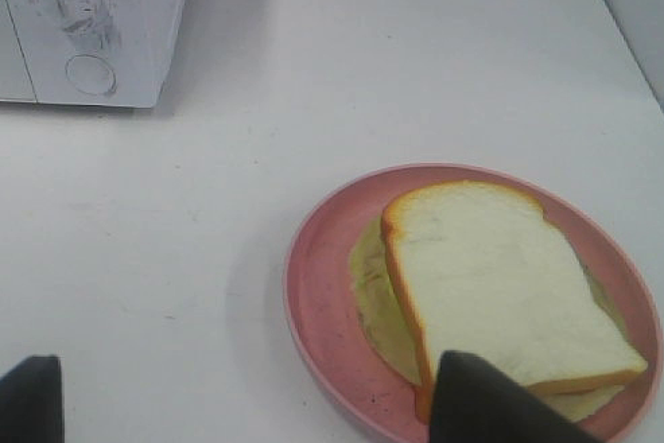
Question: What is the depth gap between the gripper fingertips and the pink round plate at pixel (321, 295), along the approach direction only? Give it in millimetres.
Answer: 271

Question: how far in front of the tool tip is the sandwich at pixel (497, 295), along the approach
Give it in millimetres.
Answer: 223

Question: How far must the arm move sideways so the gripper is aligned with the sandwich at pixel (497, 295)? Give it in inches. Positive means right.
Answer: 5.5

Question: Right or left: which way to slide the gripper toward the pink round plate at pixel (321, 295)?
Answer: right

